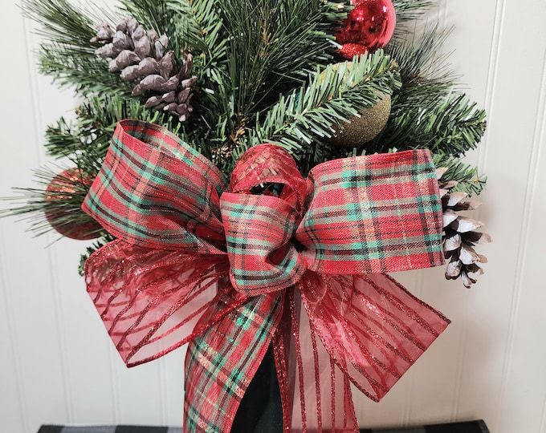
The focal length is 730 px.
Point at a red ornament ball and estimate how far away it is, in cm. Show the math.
Location: (67, 192)
Edges: (62, 171), (78, 240)
Apparent size = √((78 - 62)² + (240 - 171)²) = 71 px
Actual size ≈ 4.5 cm
Distance from the camera = focal length · actual size / apparent size = 730 · 4.5 / 71 = 46.3 cm
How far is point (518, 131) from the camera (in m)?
0.604
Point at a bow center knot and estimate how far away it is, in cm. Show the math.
Location: (263, 221)
Edges: (262, 293), (266, 144)
Apparent size = √((266 - 262)² + (293 - 144)²) = 149 px
Actual size ≈ 7.8 cm
Distance from the camera = focal length · actual size / apparent size = 730 · 7.8 / 149 = 38.2 cm
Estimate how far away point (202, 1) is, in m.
0.425
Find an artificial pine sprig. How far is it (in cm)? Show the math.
Location: (323, 103)
Edges: (234, 158), (394, 63)
Apparent size = √((394 - 234)² + (158 - 63)²) = 186 px
Actual size ≈ 10.2 cm
Distance from the camera = focal length · actual size / apparent size = 730 · 10.2 / 186 = 40.0 cm
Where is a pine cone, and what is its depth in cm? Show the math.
Location: (460, 234)
Edges: (446, 168), (468, 287)
Apparent size = √((468 - 446)² + (287 - 168)²) = 121 px
Actual size ≈ 6.7 cm
Distance from the camera = focal length · actual size / apparent size = 730 · 6.7 / 121 = 40.4 cm
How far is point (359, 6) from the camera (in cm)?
42.9
